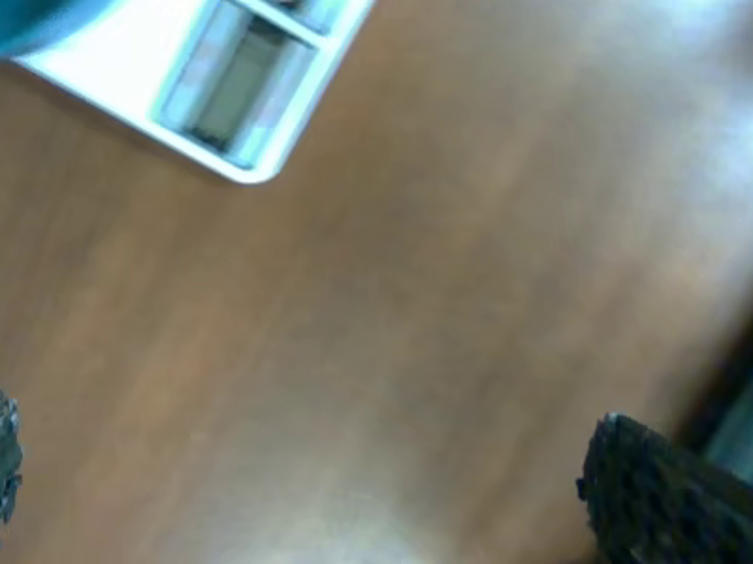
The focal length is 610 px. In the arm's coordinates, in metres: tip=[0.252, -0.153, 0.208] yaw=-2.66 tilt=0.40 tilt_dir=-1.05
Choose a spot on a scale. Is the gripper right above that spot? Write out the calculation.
Scale: at (204, 59)
Going straight down, the gripper lands at: (316, 270)
Gap right in the image: about -0.053 m
Gap up in the image: about 0.101 m
Image right, in the arm's axes = (cos(yaw), sin(yaw)) = (cos(-2.66), sin(-2.66)) = (-0.886, -0.463)
Image up, in the arm's axes = (-sin(yaw), cos(yaw)) = (0.463, -0.886)
Move = gap right * image right + gap up * image up = -0.053 * (-0.886, -0.463) + 0.101 * (0.463, -0.886) = (0.094, -0.065) m
Goal = tip + move = (0.252, -0.153) + (0.094, -0.065) = (0.346, -0.218) m
Distance to move = sqrt(0.094^2 + (-0.065)^2) = 0.114 m
Lined up (within 0.02 m)? 0.114 >= 0.02, so no
